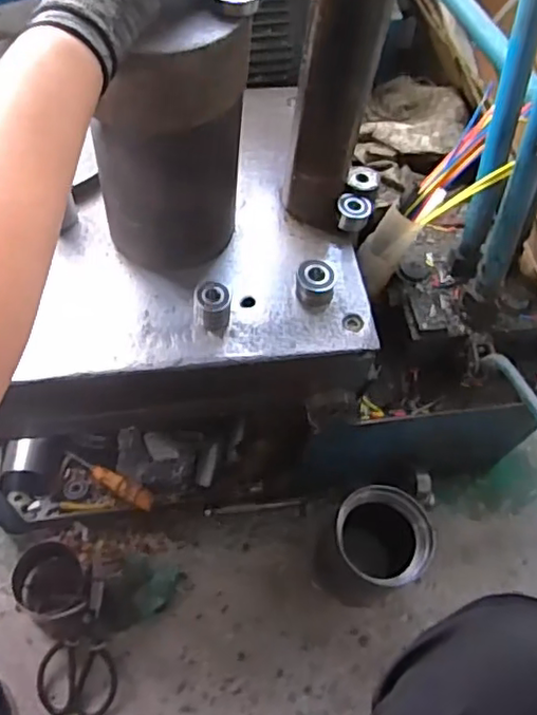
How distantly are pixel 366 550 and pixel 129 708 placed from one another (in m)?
0.400

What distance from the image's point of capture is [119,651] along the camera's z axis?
864mm

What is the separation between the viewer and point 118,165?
0.530m

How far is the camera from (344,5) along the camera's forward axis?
48.5cm

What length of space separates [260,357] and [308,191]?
184 mm

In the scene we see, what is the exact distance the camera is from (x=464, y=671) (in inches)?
18.99

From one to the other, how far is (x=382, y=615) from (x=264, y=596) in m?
0.167

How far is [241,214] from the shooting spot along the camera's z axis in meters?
0.692

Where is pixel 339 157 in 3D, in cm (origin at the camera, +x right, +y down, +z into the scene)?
(6.6, -19.7, 62.8)

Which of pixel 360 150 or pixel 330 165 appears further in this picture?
pixel 360 150

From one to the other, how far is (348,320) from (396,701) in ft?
1.065

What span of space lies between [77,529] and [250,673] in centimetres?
30.8

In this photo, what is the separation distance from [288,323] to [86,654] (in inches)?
21.19

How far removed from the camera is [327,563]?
96.1 centimetres

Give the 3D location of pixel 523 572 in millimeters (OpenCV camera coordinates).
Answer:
(372, 316, 1003)

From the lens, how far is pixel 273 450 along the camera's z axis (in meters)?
0.879

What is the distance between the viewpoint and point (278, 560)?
94.5cm

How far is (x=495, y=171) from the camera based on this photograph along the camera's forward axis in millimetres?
665

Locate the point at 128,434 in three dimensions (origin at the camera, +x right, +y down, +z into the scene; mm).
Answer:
(-200, 105, 892)
